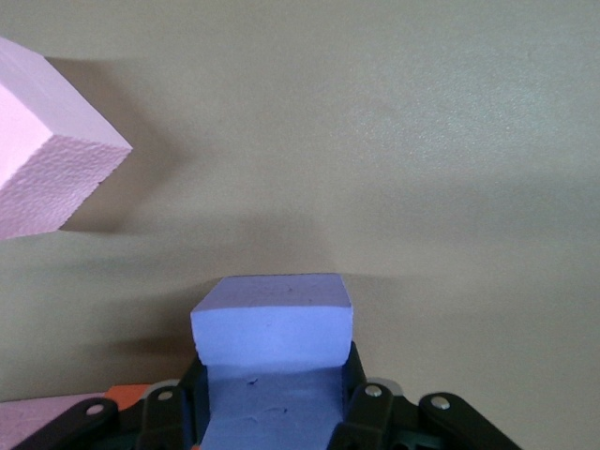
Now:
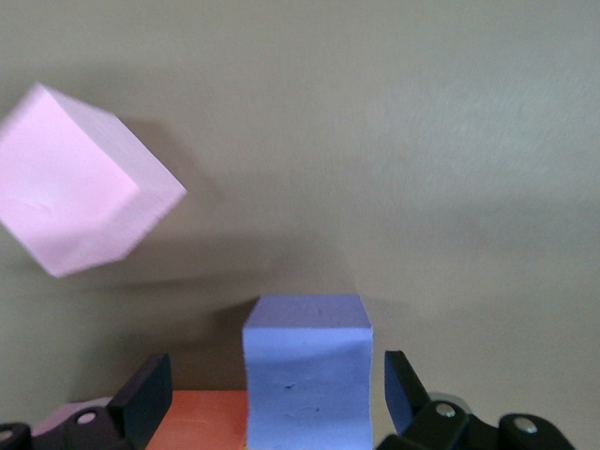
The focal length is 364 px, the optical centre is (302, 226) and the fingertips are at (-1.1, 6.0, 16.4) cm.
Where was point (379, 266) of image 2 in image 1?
[363, 240]
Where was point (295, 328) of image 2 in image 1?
[257, 307]
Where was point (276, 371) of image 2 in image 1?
[236, 363]
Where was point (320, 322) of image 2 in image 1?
[288, 301]
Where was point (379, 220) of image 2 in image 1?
[364, 187]
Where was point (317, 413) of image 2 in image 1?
[285, 415]
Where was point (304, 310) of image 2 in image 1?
[271, 289]
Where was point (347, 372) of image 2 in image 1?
[319, 362]
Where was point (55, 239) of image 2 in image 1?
out of view
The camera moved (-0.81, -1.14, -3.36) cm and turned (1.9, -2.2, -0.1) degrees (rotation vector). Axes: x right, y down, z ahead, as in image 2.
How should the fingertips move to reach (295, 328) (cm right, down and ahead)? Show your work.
In image 1: (257, 307)
Lens distortion: small
With the camera's turn undone = (257, 307) rotated by (-1.9, 2.2, 0.1) degrees = (271, 319)
Shift in x = 271 − 295 = -24 px
Pixels from centre = 271 − 302 = -31 px
Depth = (focal length × move right − pixels from centre × move ahead) ÷ shift = (364 × (-0.81) − (-31) × (-3.36)) ÷ (-24) = (-294.84 − 104.16) ÷ (-24) = -399 ÷ (-24) = 16.6 cm
Right of the camera = (x − centre x) × depth ÷ focal length = (295 − 302) × 16.6 ÷ 364 = -0.3 cm
Down from the camera = (y − centre y) × depth ÷ focal length = (328 − 226) × 16.6 ÷ 364 = 4.7 cm
From the fingertips = (right, down, depth) − fingertips = (-0.3, 4.7, 16.6) − (-1.1, 6.0, 16.4) = (0.8, -1.3, 0.2) cm
Is that point where the fingertips would close? maybe
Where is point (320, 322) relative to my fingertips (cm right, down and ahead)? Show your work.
In image 1: (288, 301)
Lens distortion: small
With the camera's turn undone = (288, 301) rotated by (-1.9, 2.2, 0.1) degrees = (302, 314)
Shift in x = 302 − 320 = -18 px
Pixels from centre = 302 − 302 = 0 px
Depth = (focal length × move right − pixels from centre × move ahead) ÷ shift = (364 × (-0.81) − 0 × (-3.36)) ÷ (-18) = (-294.84 − 0) ÷ (-18) = -294.84 ÷ (-18) = 16.4 cm
Right of the camera = (x − centre x) × depth ÷ focal length = (320 − 302) × 16.4 ÷ 364 = 0.8 cm
Down from the camera = (y − centre y) × depth ÷ focal length = (322 − 226) × 16.4 ÷ 364 = 4.3 cm
From the fingertips = (right, down, depth) − fingertips = (0.8, 4.3, 16.4) − (-1.1, 6.0, 16.4) = (1.9, -1.7, 0.0) cm
Is that point where the fingertips would close? maybe
